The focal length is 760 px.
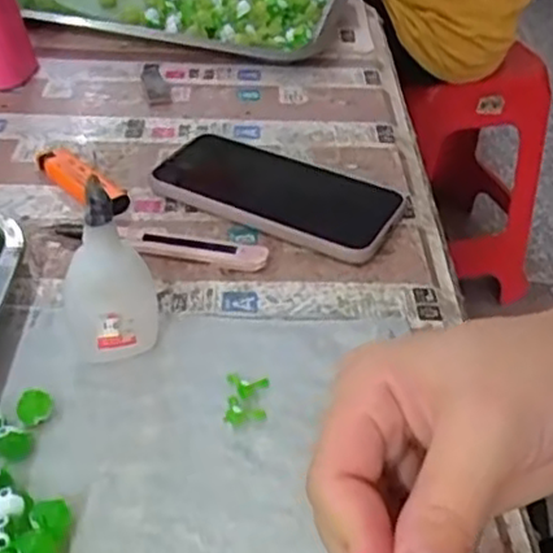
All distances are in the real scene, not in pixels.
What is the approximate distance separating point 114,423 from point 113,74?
38.0 cm

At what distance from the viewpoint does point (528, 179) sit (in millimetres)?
1524

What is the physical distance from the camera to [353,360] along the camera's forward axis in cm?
22.1

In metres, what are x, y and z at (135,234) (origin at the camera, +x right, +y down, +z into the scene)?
(-0.086, -0.026, 0.467)

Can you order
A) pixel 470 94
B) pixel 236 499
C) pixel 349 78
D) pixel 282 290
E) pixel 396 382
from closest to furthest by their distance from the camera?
pixel 396 382, pixel 236 499, pixel 282 290, pixel 349 78, pixel 470 94

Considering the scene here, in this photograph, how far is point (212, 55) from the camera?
665 mm

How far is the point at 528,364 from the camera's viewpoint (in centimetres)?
20.6

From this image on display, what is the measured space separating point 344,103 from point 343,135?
0.056m

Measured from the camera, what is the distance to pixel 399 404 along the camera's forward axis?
211 mm

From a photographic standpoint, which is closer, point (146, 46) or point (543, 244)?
point (146, 46)

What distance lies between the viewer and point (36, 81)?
63.1 cm

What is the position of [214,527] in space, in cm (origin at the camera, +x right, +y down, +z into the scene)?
(-2.6, 10.5, 32.3)

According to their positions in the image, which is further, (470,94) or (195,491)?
(470,94)

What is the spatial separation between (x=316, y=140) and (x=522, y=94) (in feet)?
3.132

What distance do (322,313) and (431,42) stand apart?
2.963ft

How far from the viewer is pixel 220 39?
0.680m

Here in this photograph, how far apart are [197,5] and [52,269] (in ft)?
1.176

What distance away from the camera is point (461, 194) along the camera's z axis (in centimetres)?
186.0

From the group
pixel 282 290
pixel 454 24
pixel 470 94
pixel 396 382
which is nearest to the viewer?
pixel 396 382

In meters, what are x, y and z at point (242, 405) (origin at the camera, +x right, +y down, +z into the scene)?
(-0.016, 0.062, 0.365)

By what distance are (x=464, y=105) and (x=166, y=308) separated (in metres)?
1.046

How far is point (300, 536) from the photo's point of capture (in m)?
0.320

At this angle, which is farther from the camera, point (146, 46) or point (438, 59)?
point (438, 59)
